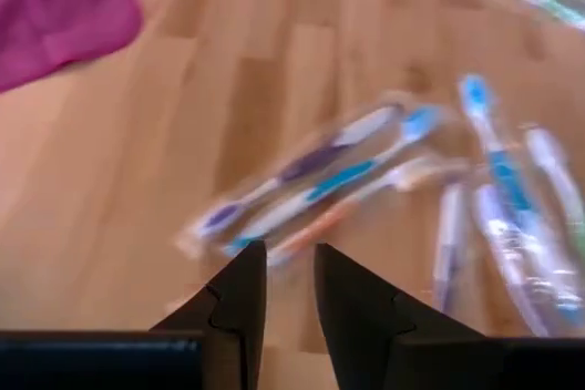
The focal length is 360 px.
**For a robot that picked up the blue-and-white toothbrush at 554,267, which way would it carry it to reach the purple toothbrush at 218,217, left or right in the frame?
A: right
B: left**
B

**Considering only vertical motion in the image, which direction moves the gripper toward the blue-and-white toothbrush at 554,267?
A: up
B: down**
B

